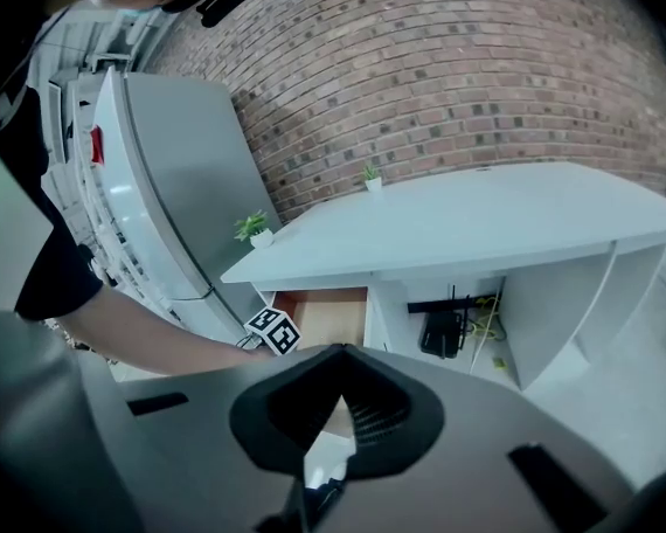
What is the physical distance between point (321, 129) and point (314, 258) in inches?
25.46

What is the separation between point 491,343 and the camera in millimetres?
606

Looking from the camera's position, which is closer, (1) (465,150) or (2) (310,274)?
(2) (310,274)

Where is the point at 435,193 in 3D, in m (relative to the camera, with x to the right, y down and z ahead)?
(0.255, -0.183, 0.381)

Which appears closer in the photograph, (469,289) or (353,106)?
(353,106)

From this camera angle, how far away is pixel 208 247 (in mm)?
506

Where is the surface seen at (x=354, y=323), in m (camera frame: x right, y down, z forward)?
(0.057, 0.152, 0.457)

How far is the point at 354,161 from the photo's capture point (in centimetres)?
66.1

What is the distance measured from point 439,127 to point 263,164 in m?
0.80

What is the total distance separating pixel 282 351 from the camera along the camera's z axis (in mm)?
302

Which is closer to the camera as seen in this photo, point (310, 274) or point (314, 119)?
point (310, 274)

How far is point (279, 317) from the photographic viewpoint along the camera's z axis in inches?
12.83

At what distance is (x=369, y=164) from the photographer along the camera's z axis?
0.65 m

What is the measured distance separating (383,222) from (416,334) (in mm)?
751

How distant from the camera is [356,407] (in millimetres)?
89

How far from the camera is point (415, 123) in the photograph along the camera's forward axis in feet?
1.65

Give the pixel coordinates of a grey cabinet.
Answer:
(171, 188)

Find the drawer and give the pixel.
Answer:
(331, 315)

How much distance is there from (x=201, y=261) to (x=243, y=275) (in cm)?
26.3
